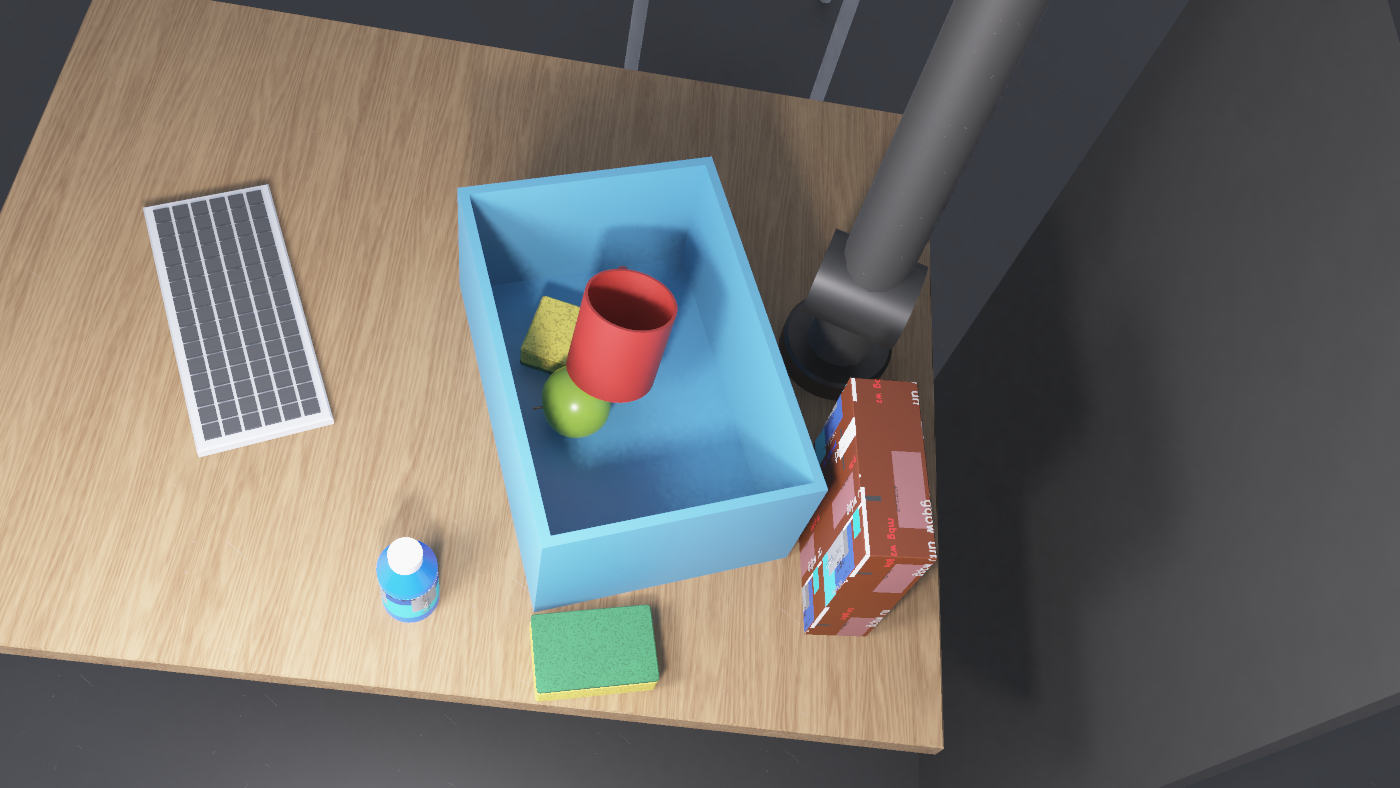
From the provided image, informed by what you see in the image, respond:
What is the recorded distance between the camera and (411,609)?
1.117m

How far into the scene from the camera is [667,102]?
150.3 centimetres

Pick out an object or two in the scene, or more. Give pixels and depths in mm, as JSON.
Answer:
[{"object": "keyboard", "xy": [236, 320], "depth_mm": 1254}, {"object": "mug", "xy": [614, 349], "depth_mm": 1154}]

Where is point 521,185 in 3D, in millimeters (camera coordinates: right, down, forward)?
(-175, -204, 1199)

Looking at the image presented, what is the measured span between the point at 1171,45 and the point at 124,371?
3.920 feet

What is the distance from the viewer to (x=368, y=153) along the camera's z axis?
1396mm

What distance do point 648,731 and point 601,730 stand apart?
0.240 ft

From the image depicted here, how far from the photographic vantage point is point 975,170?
8.420 feet

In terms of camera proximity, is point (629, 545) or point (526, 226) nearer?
point (629, 545)

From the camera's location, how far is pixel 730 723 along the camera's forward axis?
115.4 cm

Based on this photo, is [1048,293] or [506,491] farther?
[1048,293]

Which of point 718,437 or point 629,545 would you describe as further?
point 718,437

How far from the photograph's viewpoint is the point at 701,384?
51.91 inches

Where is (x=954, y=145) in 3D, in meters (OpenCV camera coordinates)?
(0.221, -0.216, 1.065)

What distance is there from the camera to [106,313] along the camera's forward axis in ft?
4.103

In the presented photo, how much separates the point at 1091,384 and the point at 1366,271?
1.674ft

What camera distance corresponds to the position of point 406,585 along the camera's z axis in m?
1.077

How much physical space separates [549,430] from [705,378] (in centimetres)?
18.0
